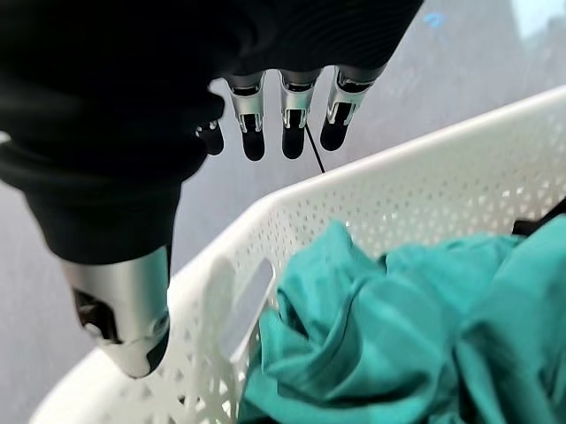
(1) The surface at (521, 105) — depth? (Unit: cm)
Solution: Maybe 22.8 centimeters.
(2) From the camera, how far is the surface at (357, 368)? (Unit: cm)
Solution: It's roughly 10.4 centimeters from the lens.
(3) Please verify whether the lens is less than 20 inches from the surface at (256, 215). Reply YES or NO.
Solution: YES.
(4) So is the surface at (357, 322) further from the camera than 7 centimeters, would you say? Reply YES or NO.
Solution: YES.
